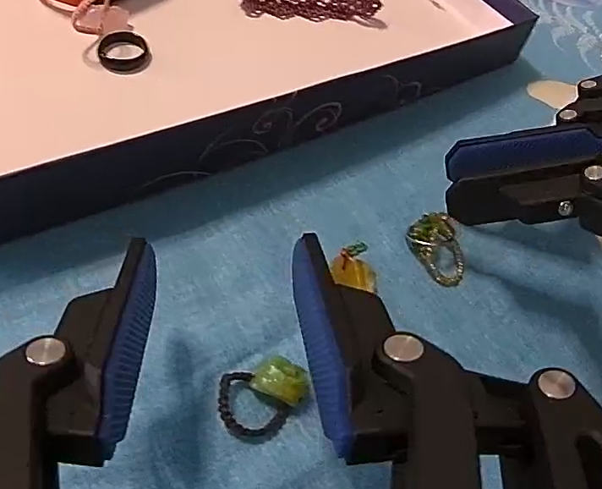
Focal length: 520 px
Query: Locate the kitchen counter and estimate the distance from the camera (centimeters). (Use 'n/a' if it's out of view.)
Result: n/a
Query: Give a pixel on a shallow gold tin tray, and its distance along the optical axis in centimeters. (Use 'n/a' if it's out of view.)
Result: n/a
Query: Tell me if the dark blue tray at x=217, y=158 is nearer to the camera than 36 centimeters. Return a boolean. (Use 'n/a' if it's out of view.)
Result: true
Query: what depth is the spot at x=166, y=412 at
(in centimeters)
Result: about 13.5 centimeters
